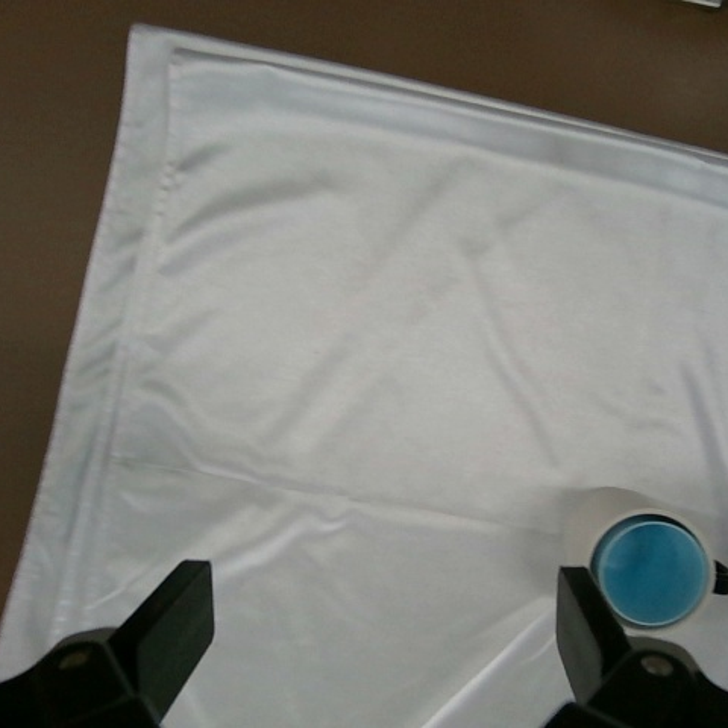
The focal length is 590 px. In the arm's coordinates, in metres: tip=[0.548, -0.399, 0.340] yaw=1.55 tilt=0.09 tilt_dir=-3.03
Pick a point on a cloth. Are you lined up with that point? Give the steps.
Cloth: pixel (393, 314)
Going straight down, the gripper lands at: (417, 443)
Error right in the picture ≈ -0.018 m
Error up in the picture ≈ 0.111 m
Picture right, in the arm's axes = (cos(yaw), sin(yaw)) = (cos(1.55), sin(1.55)) = (0.021, 1.000)
Picture up, in the arm's axes = (-sin(yaw), cos(yaw)) = (-1.000, 0.021)
Move = error right × picture right + error up × picture up = -0.018 × (0.021, 1.000) + 0.111 × (-1.000, 0.021) = (-0.111, -0.016) m
Target = tip + move = (0.548, -0.399) + (-0.111, -0.016) = (0.437, -0.415) m
Length of the move = √((-0.111)² + (-0.016)²) = 0.112 m
Lined up (within 0.02 m)? 0.112 ≥ 0.02, so no
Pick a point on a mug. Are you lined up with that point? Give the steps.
Mug: pixel (646, 554)
Going straight down, the gripper lands at: (417, 443)
Error right in the picture ≈ 0.166 m
Error up in the picture ≈ -0.071 m
Picture right, in the arm's axes = (cos(yaw), sin(yaw)) = (cos(1.55), sin(1.55)) = (0.021, 1.000)
Picture up, in the arm's axes = (-sin(yaw), cos(yaw)) = (-1.000, 0.021)
Move = error right × picture right + error up × picture up = 0.166 × (0.021, 1.000) + (-0.071) × (-1.000, 0.021) = (0.074, 0.165) m
Target = tip + move = (0.548, -0.399) + (0.074, 0.165) = (0.622, -0.234) m
Length of the move = √(0.074² + 0.165²) = 0.181 m
Lined up (within 0.02 m)? 0.181 ≥ 0.02, so no
